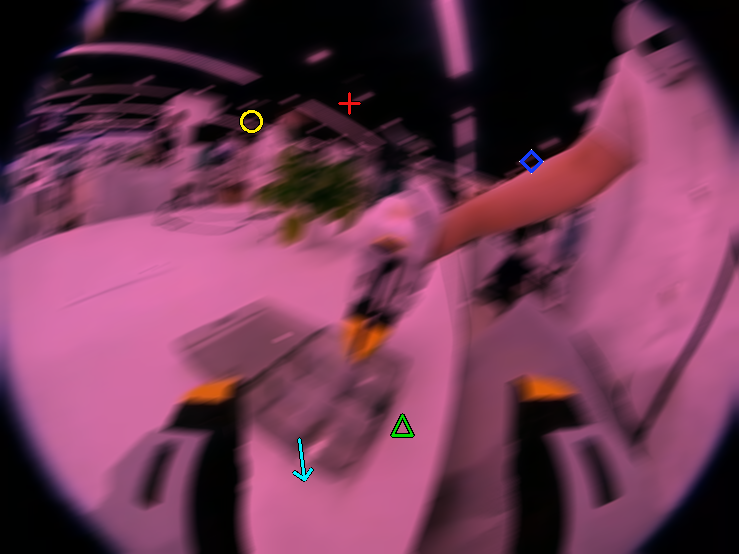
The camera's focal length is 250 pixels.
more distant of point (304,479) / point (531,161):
Point (531,161)
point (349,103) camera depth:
397 cm
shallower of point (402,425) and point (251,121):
Point (402,425)
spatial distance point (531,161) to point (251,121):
636 cm
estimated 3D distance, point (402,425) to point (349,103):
522 cm
